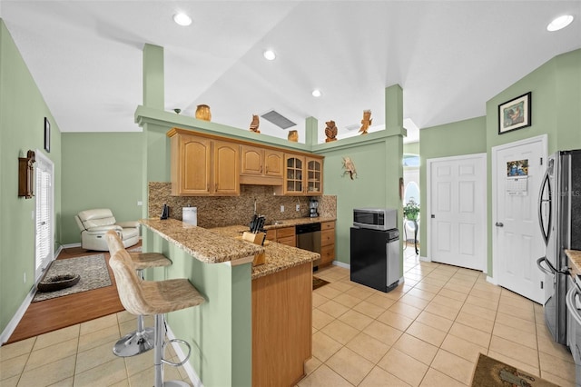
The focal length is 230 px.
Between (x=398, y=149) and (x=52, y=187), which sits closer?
(x=398, y=149)

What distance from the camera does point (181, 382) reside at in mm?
1718

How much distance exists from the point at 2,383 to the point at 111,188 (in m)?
5.72

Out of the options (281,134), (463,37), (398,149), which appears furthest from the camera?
(281,134)

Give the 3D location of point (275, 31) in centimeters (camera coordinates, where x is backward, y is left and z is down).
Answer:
(-266, 17, -185)

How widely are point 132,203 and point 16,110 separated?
14.7 feet

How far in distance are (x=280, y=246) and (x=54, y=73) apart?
161 inches

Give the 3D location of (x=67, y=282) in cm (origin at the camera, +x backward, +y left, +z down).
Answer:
(-340, 325, 129)

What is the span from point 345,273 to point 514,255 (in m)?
2.41

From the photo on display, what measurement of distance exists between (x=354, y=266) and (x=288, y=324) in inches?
92.2

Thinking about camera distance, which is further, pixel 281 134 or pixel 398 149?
pixel 281 134

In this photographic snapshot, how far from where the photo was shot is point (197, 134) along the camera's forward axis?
3.02 meters

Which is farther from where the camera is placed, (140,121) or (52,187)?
(52,187)

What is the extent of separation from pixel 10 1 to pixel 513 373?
5.31 m

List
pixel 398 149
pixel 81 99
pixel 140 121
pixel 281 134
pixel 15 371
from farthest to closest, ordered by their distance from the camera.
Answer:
pixel 281 134 → pixel 81 99 → pixel 398 149 → pixel 140 121 → pixel 15 371

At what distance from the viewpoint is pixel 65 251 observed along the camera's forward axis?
5.63m

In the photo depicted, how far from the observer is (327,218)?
15.1 feet

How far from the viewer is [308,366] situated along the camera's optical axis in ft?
6.26

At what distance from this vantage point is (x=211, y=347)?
1.49 metres

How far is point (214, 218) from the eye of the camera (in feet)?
11.6

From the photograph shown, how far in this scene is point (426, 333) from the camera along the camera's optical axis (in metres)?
2.36

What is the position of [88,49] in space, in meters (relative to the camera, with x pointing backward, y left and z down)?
(-2.83, 2.45, -1.74)

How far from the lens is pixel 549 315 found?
230 centimetres
